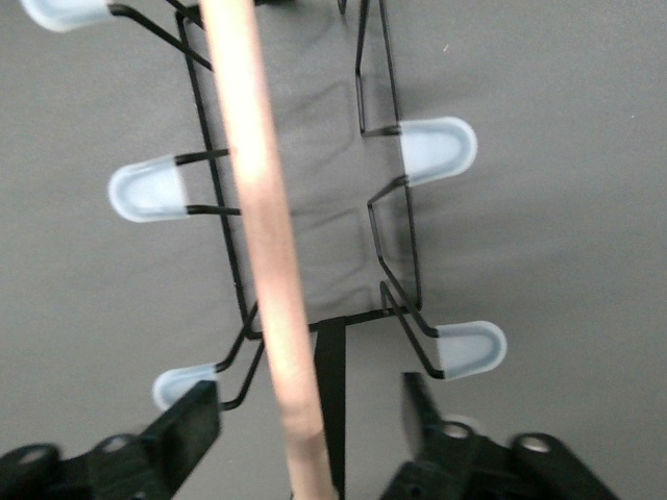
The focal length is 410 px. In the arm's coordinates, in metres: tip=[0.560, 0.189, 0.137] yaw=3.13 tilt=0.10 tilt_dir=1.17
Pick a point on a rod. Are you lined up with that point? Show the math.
Rod: at (256, 209)
Where the gripper would land: (311, 407)
Offset right in the picture ≈ -0.008 m
Offset up in the picture ≈ 0.084 m
Picture right, in the arm's axes = (cos(yaw), sin(yaw)) = (cos(3.13), sin(3.13)) = (-1.000, 0.012)
Picture up, in the arm's axes = (-sin(yaw), cos(yaw)) = (-0.012, -1.000)
Move = offset right × picture right + offset up × picture up = -0.008 × (-1.000, 0.012) + 0.084 × (-0.012, -1.000) = (0.007, -0.084) m
Goal = tip + move = (0.560, 0.189) + (0.007, -0.084) = (0.567, 0.105) m
Distance to move = √(0.007² + (-0.084)²) = 0.084 m
Lined up (within 0.02 m)? 0.084 ≥ 0.02, so no
